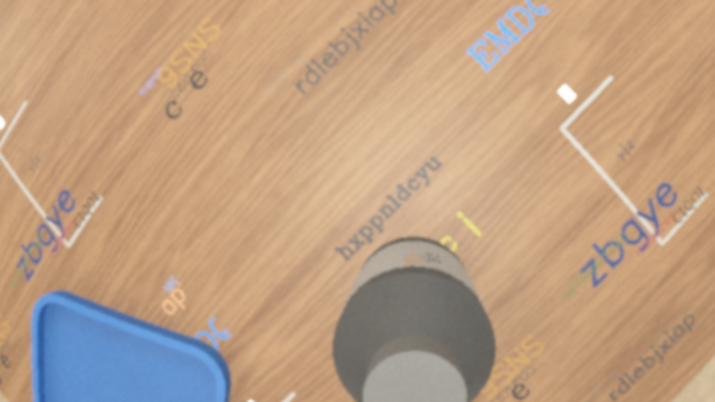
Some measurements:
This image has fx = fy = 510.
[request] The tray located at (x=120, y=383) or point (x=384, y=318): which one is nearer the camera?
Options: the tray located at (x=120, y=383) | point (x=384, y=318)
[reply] point (x=384, y=318)
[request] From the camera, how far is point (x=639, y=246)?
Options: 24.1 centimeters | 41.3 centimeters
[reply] 24.1 centimeters
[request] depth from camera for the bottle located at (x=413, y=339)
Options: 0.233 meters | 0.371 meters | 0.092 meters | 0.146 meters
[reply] 0.146 meters
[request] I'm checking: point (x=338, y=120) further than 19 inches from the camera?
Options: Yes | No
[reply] No
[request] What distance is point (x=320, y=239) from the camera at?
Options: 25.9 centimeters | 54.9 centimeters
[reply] 25.9 centimeters
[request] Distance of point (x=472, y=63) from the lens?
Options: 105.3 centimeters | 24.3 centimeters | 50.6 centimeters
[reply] 24.3 centimeters
